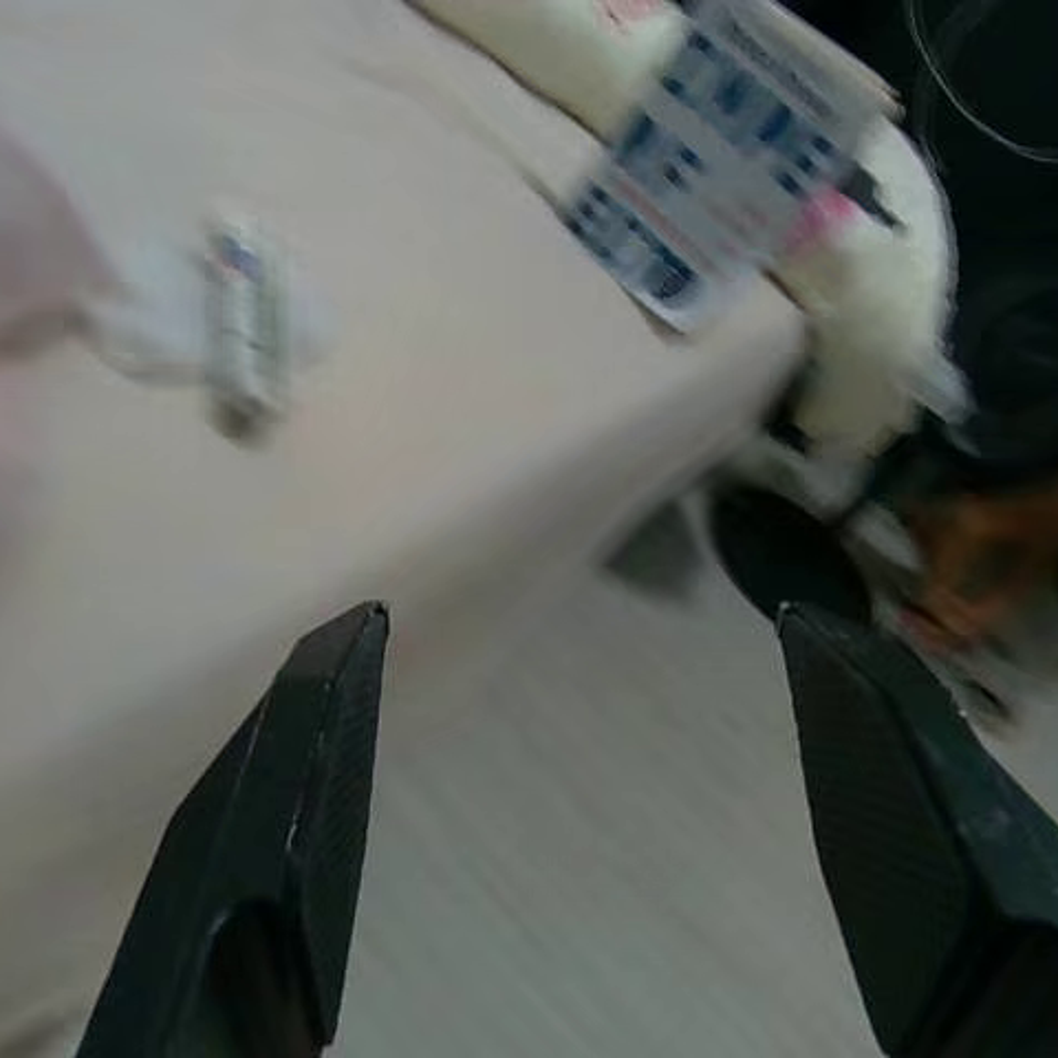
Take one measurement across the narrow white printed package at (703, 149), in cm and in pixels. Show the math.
Actual span ≈ 12.8 cm
Opposite edges: (642, 105), (799, 219)
Apparent span = √((799 − 642)² + (219 − 105)²) = 194 px
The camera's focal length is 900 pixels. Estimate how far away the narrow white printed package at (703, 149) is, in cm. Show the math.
Depth = focal length × actual span / apparent span = 900 × 12.8 / 194 = 59.4 cm
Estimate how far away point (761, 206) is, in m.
0.59
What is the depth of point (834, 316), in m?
0.84
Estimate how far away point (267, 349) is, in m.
0.41
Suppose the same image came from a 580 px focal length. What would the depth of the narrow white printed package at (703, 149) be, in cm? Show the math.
Depth = focal length × actual span / apparent span = 580 × 12.8 / 194 = 38.3 cm
